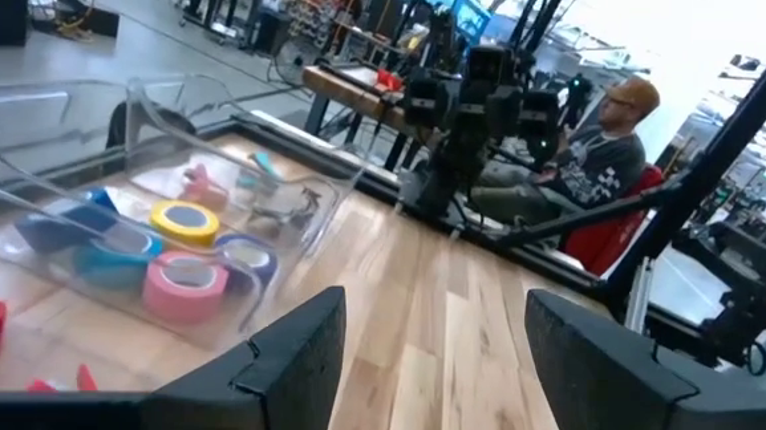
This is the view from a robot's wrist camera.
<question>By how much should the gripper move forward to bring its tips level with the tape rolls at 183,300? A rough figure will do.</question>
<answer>approx. 20 cm</answer>
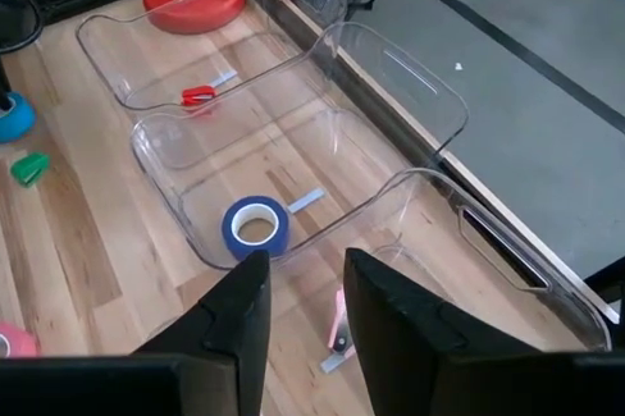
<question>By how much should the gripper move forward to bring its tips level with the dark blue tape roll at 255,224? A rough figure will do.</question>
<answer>approx. 27 cm</answer>
